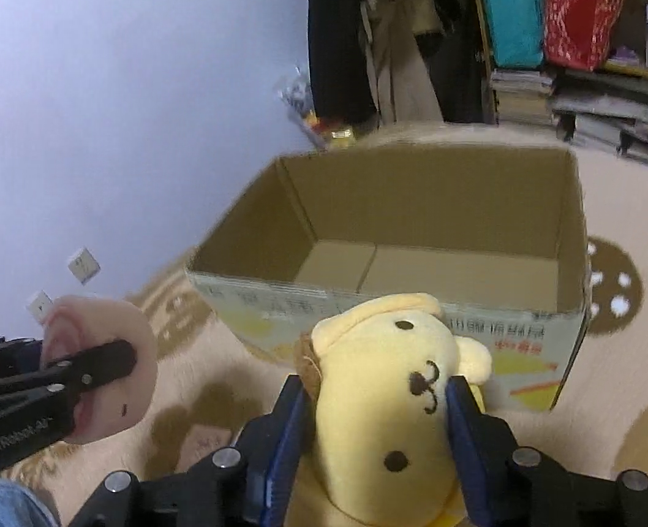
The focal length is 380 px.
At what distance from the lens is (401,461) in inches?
3.62

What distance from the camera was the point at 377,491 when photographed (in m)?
0.088

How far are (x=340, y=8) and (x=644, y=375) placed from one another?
1127 mm

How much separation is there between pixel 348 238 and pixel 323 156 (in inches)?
3.72

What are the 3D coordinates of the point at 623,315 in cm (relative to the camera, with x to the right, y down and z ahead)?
(22.9, 3.7, 22.3)

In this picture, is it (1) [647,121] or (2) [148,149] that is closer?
(1) [647,121]

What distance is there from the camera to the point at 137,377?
0.609ft

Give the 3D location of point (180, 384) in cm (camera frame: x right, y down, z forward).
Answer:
(-13.8, 11.0, 32.6)

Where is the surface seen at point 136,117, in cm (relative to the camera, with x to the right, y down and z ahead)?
(-59.1, -45.2, 100.7)

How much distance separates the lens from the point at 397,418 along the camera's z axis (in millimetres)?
98

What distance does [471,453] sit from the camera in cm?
7.6

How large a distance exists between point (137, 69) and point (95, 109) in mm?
172

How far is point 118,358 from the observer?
17.2 cm

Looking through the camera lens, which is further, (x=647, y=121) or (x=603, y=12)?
(x=647, y=121)

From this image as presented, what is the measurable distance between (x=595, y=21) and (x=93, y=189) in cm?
145.0

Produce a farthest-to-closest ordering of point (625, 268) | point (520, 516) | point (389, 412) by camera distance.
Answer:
1. point (625, 268)
2. point (389, 412)
3. point (520, 516)

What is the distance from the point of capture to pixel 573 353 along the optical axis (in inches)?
5.87

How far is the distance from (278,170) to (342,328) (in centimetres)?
23.4

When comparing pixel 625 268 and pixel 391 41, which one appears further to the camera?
pixel 391 41

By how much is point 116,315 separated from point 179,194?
1116 mm

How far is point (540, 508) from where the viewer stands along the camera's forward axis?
0.164 ft

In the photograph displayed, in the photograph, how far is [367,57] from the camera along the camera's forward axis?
3.394 ft

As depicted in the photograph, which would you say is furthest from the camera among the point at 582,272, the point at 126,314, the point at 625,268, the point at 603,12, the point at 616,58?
the point at 616,58
